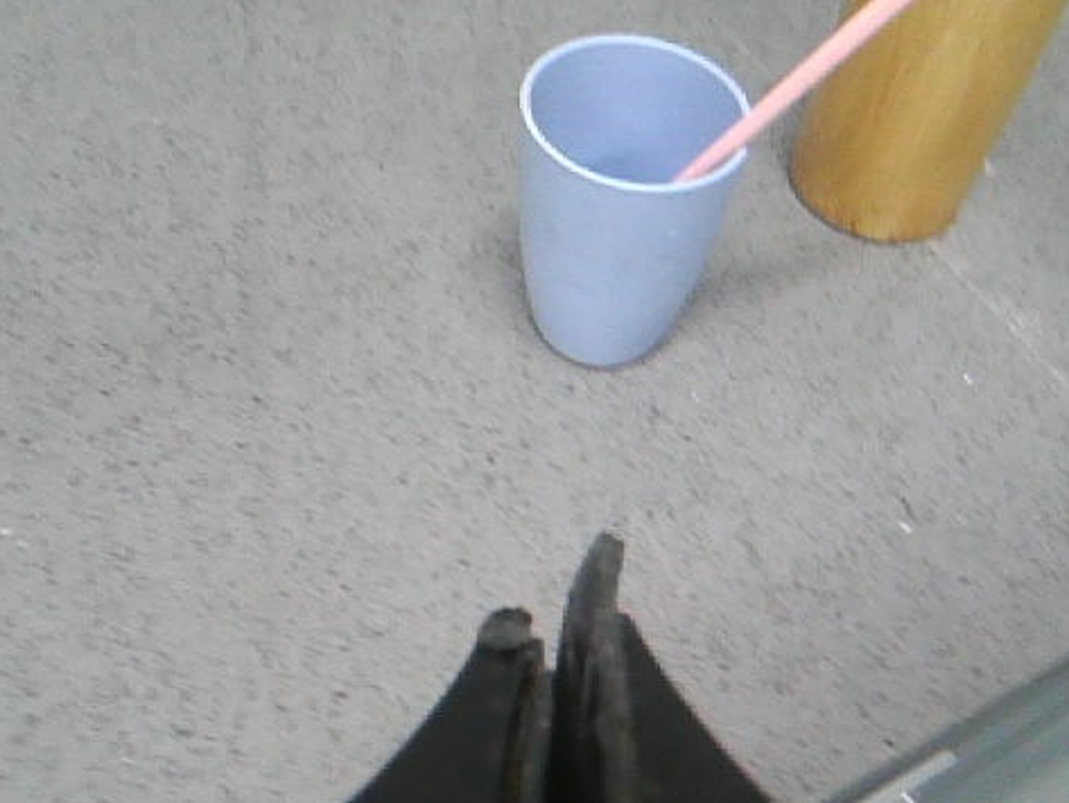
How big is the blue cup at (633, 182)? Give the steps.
True size ~ 11.7 cm
Opposite edges: (633, 37), (633, 358)
Size in pixels = 358 - 37 = 321 px
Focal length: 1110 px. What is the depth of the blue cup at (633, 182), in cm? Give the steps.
Distance from the camera = focal length * true size / size in pixels = 1110 * 11.7 / 321 = 40.5 cm
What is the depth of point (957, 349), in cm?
46.9
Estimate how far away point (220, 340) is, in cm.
43.1
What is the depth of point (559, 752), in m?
0.108
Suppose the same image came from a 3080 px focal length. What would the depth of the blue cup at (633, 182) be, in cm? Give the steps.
Distance from the camera = focal length * true size / size in pixels = 3080 * 11.7 / 321 = 112.3 cm
